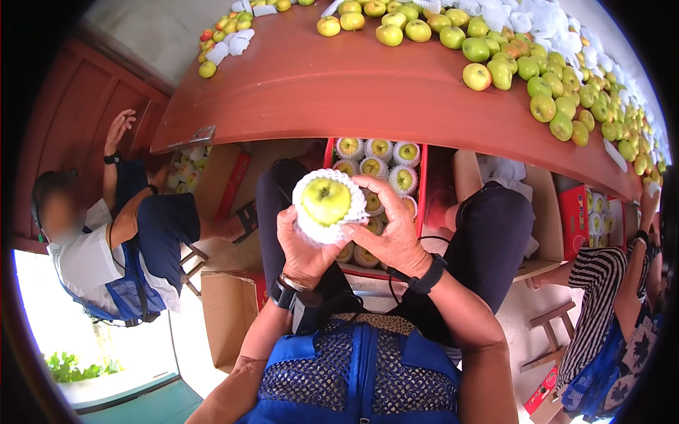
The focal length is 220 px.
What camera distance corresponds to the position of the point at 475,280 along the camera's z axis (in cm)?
28.8

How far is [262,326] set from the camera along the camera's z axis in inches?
11.26

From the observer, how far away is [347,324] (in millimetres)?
329

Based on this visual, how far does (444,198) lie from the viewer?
2.156 ft

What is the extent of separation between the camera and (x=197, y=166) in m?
0.71

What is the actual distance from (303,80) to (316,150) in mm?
337

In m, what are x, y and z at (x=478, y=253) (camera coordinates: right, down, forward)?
(0.206, 0.054, 0.290)

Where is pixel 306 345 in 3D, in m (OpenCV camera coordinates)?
(-0.049, 0.156, 0.234)

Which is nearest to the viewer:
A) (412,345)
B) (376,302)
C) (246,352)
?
(412,345)

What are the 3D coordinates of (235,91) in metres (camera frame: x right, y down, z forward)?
(-0.311, -0.358, 0.475)

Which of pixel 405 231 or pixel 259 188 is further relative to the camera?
pixel 259 188

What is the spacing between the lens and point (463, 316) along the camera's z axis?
0.25 metres

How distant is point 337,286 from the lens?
1.440 ft

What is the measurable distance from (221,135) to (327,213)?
430 mm

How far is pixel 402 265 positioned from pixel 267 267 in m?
0.28

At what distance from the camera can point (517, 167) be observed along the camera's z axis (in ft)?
1.79

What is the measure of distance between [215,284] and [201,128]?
52.1 cm

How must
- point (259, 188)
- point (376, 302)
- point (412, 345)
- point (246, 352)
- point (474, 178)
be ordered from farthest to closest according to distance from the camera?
point (376, 302)
point (474, 178)
point (259, 188)
point (246, 352)
point (412, 345)

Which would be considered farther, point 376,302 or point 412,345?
point 376,302

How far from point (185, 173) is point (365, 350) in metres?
0.85

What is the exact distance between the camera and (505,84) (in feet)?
0.95

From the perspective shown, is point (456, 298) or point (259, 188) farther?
point (259, 188)

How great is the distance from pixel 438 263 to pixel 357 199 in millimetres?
137
